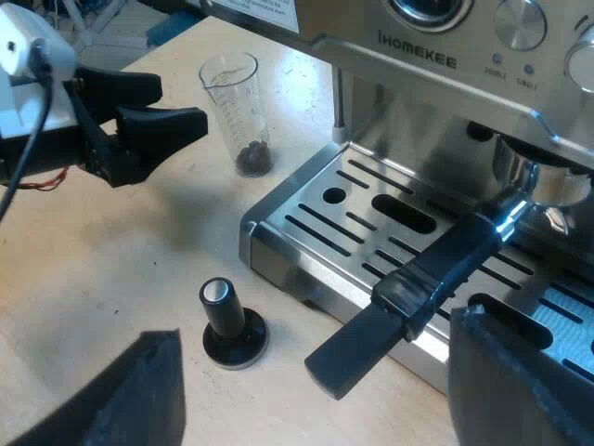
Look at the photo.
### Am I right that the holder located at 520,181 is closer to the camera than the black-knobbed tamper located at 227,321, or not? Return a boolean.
true

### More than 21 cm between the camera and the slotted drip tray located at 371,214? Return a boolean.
true

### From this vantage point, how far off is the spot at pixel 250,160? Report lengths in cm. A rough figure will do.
55 cm

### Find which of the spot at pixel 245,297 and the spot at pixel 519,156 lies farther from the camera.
the spot at pixel 245,297

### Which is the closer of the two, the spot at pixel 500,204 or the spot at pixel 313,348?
the spot at pixel 500,204

